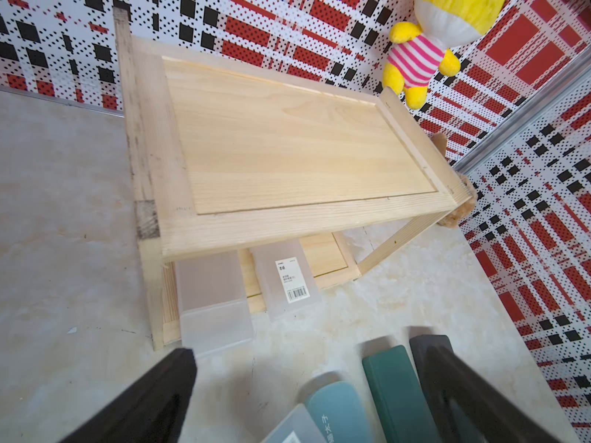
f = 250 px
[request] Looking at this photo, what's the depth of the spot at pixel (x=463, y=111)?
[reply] 60.1 centimetres
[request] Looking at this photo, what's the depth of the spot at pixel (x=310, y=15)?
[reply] 39.1 centimetres
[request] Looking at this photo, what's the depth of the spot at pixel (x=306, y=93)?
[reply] 26.8 centimetres
